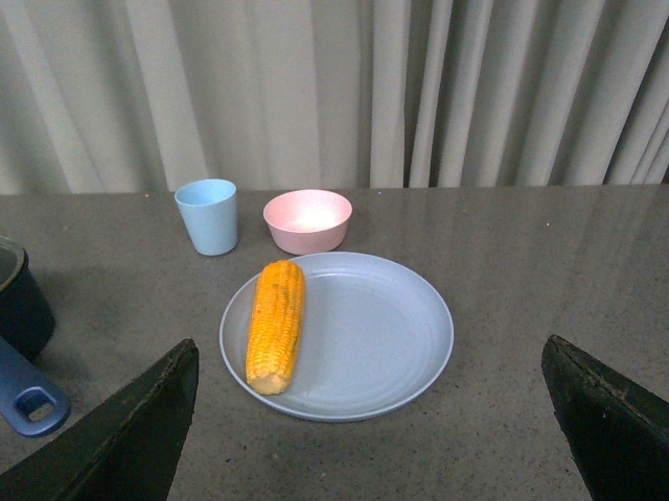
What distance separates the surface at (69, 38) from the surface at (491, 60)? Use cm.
60.7 cm
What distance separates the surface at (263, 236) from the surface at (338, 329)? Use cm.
22.1 cm
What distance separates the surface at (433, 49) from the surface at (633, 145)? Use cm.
37.6 cm
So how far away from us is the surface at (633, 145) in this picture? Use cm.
67.2 cm
